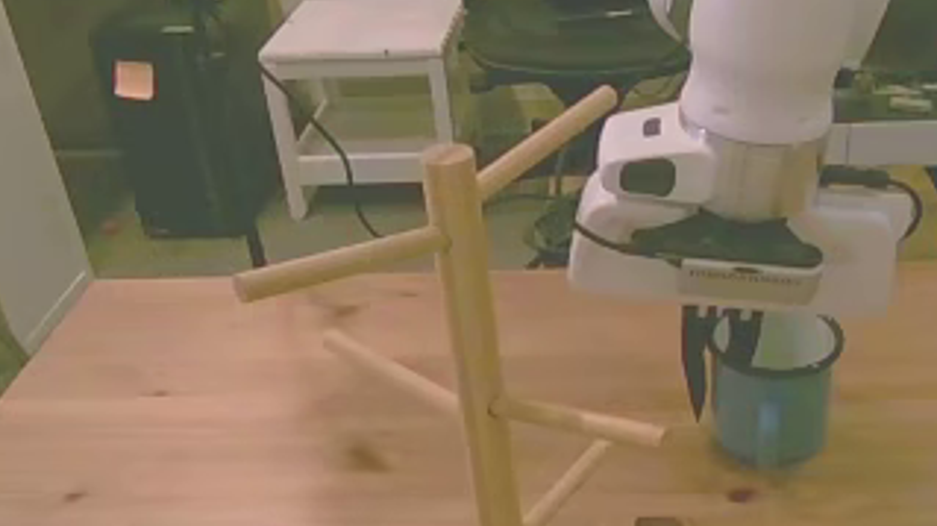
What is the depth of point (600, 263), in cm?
70.1
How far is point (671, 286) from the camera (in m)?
0.71
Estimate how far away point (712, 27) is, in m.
0.60
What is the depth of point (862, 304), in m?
0.71
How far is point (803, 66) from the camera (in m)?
0.60
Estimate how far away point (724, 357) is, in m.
0.75
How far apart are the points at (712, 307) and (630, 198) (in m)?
0.10
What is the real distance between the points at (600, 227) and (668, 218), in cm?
4.0
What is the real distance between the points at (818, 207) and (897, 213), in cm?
5.2
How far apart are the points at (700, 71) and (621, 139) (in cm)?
6.3
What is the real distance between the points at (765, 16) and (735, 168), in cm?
8.6
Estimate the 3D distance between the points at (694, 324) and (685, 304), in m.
0.02
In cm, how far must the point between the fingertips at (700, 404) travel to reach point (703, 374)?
3.5
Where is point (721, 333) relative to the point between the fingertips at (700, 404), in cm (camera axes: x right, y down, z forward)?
0.9, -4.7, -4.8
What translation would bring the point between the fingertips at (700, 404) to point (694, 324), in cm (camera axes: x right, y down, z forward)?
-0.8, -5.3, -5.1
